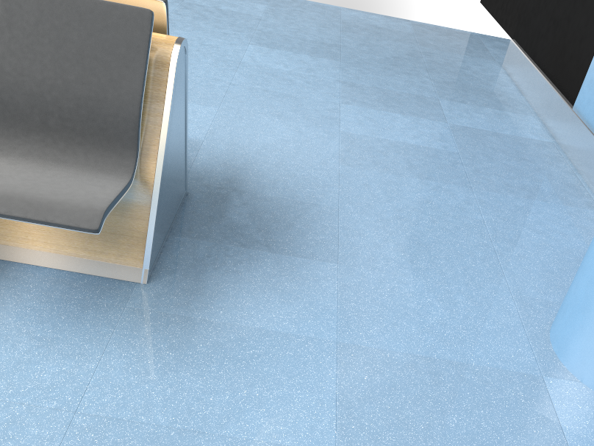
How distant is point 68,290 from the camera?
2.25 m

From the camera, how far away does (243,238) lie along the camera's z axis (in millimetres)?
2732

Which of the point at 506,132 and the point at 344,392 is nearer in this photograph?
the point at 344,392

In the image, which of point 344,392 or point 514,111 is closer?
point 344,392

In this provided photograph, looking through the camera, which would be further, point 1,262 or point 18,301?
point 1,262

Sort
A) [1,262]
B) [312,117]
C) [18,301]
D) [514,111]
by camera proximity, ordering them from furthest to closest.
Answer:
1. [514,111]
2. [312,117]
3. [1,262]
4. [18,301]

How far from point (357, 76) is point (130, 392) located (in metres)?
3.59

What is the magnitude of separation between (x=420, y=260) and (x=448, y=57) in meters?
3.66

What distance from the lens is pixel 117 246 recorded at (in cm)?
233

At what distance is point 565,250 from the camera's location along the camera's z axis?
123 inches

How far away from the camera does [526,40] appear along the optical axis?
21.7 feet

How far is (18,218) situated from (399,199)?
75.3 inches

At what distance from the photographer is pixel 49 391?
186 centimetres

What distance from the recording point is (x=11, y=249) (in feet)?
7.65

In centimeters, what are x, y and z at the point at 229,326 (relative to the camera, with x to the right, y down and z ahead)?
(-23, 35, 223)

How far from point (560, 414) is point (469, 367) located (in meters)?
0.32

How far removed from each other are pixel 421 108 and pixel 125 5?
283 cm

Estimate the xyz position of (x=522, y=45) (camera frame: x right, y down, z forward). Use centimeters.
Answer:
(231, -181, 672)

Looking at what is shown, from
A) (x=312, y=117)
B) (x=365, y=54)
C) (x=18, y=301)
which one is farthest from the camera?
(x=365, y=54)

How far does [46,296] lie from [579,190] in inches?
118

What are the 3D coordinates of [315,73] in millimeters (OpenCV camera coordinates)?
(139, -1097, 4853)

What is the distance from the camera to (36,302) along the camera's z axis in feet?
7.13

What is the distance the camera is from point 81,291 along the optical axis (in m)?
2.26
